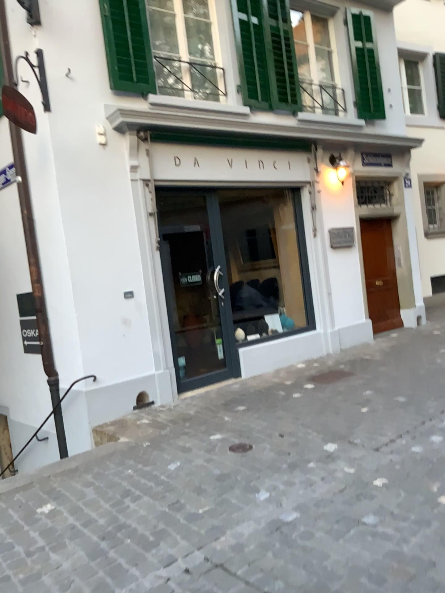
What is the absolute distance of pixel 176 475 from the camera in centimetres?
346

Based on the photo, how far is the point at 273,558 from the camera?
7.81 feet

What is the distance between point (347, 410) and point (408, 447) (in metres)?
0.98

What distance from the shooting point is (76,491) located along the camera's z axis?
3348 millimetres

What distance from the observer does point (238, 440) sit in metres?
4.00

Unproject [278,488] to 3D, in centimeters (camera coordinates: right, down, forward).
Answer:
(35, 125, 310)

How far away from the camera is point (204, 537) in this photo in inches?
104

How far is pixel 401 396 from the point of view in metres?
4.58

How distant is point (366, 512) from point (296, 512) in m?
0.38

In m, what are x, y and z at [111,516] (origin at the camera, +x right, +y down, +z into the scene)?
(-0.66, 1.36, 2.97)

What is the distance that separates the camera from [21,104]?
13.7 feet

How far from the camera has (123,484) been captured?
3.39 meters

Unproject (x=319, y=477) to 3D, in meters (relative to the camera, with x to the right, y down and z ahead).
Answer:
(0.63, 1.21, 3.19)

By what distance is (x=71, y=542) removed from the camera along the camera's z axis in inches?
108
